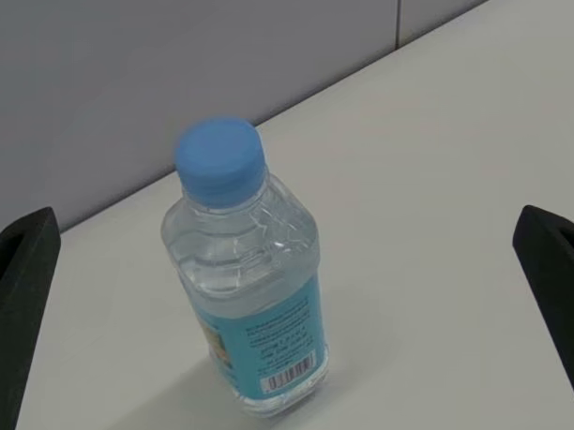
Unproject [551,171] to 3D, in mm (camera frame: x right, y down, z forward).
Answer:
(183, -29, 437)

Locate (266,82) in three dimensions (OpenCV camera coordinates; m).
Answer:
(-0.017, -0.102, 0.480)

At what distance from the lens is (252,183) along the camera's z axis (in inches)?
8.80

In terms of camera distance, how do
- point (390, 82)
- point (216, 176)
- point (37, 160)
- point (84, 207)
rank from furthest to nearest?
1. point (390, 82)
2. point (84, 207)
3. point (37, 160)
4. point (216, 176)

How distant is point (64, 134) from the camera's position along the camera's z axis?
0.398 m

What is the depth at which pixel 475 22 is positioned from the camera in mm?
566

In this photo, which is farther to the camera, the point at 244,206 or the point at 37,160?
the point at 37,160

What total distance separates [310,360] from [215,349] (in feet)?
0.171

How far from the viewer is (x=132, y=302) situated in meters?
0.399

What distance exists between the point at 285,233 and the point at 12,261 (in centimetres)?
15.4

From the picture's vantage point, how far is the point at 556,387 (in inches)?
13.07

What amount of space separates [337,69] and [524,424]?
0.318 meters

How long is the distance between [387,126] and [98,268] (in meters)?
0.247

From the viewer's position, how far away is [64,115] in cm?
38.9

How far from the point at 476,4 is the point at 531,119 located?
0.532 feet

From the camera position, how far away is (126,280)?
411 mm

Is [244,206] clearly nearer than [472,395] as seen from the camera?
Yes

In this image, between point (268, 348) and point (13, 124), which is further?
point (13, 124)

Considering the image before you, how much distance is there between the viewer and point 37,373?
37.0cm

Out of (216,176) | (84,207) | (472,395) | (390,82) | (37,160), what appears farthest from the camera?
(390,82)

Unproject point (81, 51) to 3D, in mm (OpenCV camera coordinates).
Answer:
(-127, -100, 370)

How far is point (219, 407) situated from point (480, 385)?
14.8 cm

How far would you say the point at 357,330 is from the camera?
1.209 feet
